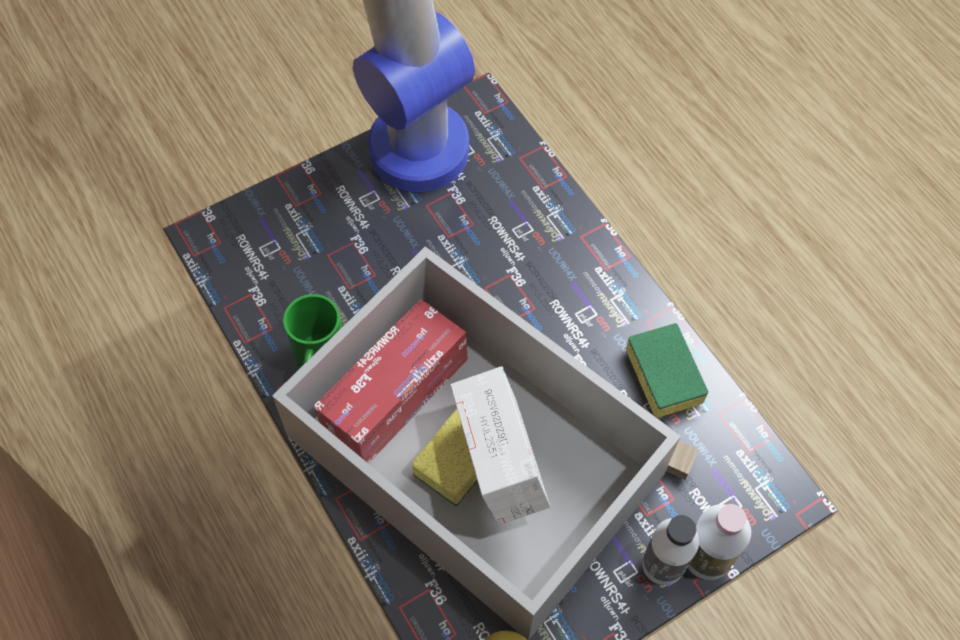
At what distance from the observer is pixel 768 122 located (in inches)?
104.18

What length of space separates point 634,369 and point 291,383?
0.433 metres

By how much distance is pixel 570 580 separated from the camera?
4.111 ft

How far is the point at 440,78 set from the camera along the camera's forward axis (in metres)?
1.403

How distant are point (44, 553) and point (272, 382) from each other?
0.494 meters

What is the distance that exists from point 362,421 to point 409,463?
3.65 inches

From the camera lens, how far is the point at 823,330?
239.1 cm

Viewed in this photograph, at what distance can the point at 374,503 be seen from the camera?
1321 millimetres

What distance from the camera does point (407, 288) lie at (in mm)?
1385

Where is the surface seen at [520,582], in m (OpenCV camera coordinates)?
(0.046, 0.301, 1.306)

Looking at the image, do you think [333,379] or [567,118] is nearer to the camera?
[333,379]

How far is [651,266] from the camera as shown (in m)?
2.461

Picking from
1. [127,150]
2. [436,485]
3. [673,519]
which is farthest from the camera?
[127,150]

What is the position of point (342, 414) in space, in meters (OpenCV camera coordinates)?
(-0.160, 0.110, 1.324)

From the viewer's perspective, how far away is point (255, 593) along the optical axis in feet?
6.962

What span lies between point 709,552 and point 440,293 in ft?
1.489

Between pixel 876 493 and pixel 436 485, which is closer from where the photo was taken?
pixel 436 485

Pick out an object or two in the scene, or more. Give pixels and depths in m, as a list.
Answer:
- sponge (666, 370): 1.401 m
- bottle (670, 550): 1.219 m
